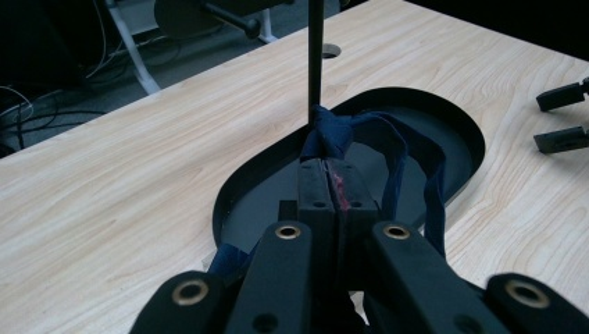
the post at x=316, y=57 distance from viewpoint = 249 millimetres
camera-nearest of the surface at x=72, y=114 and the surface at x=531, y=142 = the surface at x=531, y=142
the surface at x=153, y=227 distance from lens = 288 millimetres
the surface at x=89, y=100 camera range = 1489 millimetres
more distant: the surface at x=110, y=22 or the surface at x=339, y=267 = the surface at x=110, y=22
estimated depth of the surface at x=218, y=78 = 447 millimetres
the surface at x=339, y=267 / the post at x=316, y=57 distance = 205 millimetres
